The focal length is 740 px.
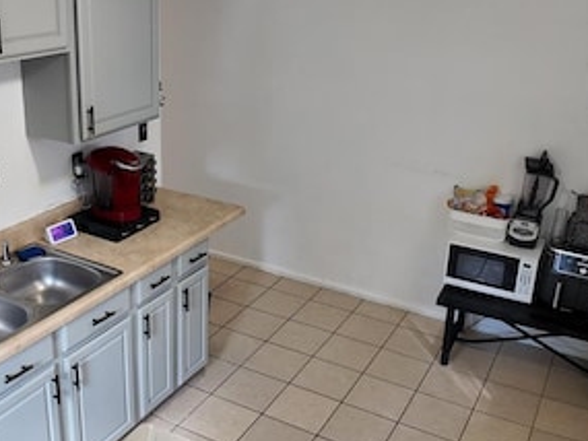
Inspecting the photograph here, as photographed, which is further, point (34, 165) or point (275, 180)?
point (275, 180)

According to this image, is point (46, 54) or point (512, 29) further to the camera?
point (512, 29)

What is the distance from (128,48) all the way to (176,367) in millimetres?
1642

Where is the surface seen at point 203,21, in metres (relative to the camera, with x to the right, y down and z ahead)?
(-0.62, -1.34, 4.84)

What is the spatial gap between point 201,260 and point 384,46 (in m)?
1.72

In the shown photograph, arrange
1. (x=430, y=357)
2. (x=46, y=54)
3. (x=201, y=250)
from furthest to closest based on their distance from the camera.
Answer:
(x=430, y=357) > (x=201, y=250) > (x=46, y=54)

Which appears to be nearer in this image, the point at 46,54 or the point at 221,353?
the point at 46,54

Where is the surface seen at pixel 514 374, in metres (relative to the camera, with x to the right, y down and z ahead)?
(1.22, 0.85, 4.33)

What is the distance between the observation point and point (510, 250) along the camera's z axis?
13.4ft

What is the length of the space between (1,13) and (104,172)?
1.02 meters

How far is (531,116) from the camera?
4146 mm

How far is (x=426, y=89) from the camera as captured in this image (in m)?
4.36

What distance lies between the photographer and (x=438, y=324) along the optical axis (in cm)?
478

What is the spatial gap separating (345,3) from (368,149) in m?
0.91

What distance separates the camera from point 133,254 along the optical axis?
3.37 m

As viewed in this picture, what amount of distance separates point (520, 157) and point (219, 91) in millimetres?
1998

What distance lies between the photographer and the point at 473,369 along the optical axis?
435 cm

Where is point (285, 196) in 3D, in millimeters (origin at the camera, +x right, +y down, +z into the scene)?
(-66, -167, 5063)

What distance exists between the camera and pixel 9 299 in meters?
3.00

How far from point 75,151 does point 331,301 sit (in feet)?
6.90

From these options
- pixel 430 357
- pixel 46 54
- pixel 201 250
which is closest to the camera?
pixel 46 54

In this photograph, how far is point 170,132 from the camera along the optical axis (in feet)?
17.5

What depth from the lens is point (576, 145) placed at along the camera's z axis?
408cm
